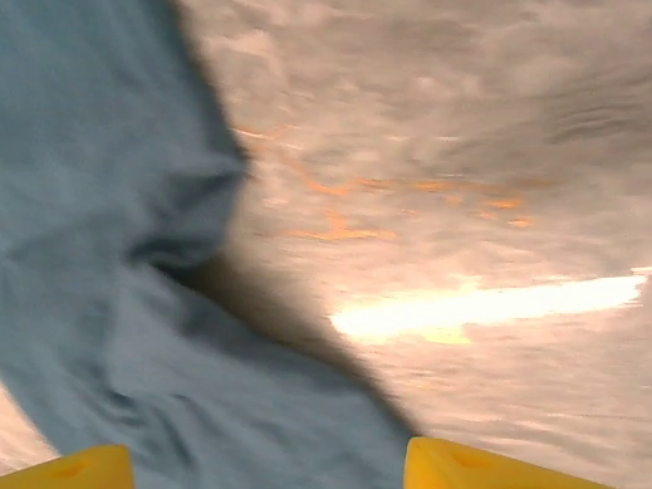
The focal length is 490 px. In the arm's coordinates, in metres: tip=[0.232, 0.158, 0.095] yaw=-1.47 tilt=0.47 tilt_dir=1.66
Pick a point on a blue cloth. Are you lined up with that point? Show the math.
Blue cloth: pixel (50, 155)
Going straight down, the gripper lands at: (382, 288)
Gap right in the picture ~ -0.138 m
Gap up in the picture ~ 0.034 m
Picture right, in the arm's axes = (cos(yaw), sin(yaw)) = (cos(-1.47), sin(-1.47)) = (0.101, -0.995)
Picture up, in the arm's axes = (-sin(yaw), cos(yaw)) = (0.995, 0.101)
Move = gap right * picture right + gap up * picture up = -0.138 * (0.101, -0.995) + 0.034 * (0.995, 0.101) = (0.020, 0.141) m
New position = tip + move = (0.232, 0.158) + (0.020, 0.141) = (0.252, 0.299) m
Distance to move = sqrt(0.020**2 + 0.141**2) = 0.142 m
Lined up (within 0.02 m)? 0.142 >= 0.02, so no
